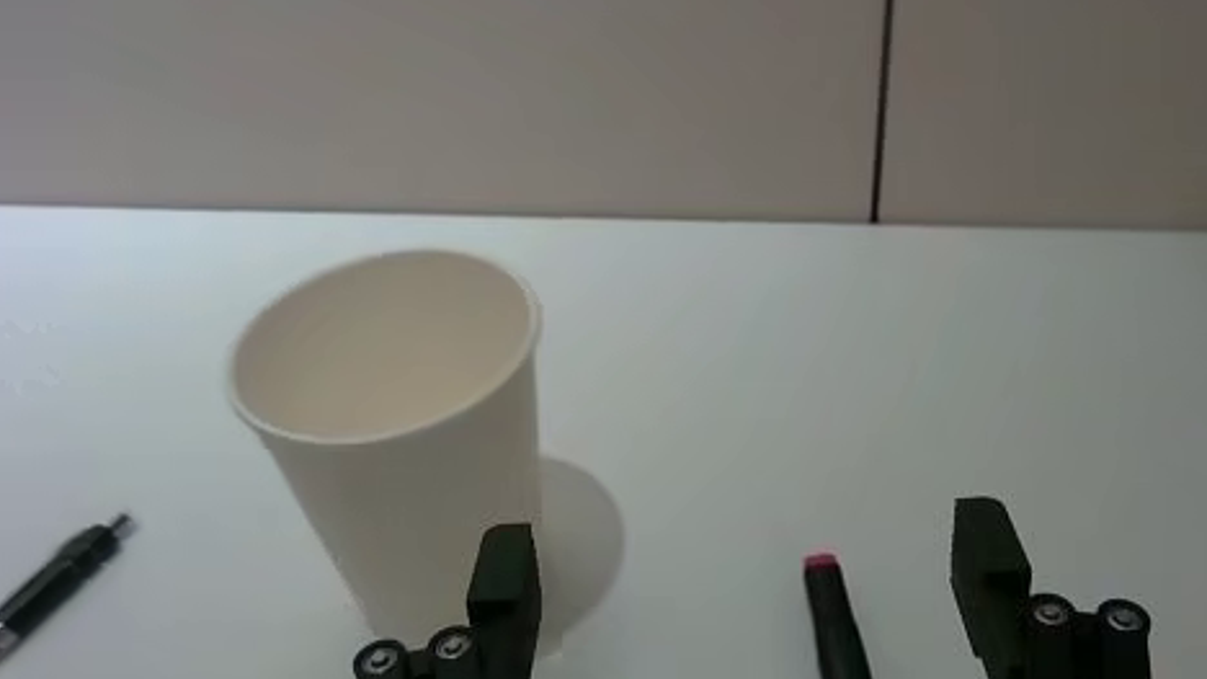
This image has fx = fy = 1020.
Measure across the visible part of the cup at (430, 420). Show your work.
True size ~ 7.9 cm
Endpoints: (299, 502), (531, 357)
Apparent size = sqrt((531 - 299)**2 + (502 - 357)**2) = 274 px
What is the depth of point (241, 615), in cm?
35.7
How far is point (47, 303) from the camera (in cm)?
50.0
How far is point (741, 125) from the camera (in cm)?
51.5
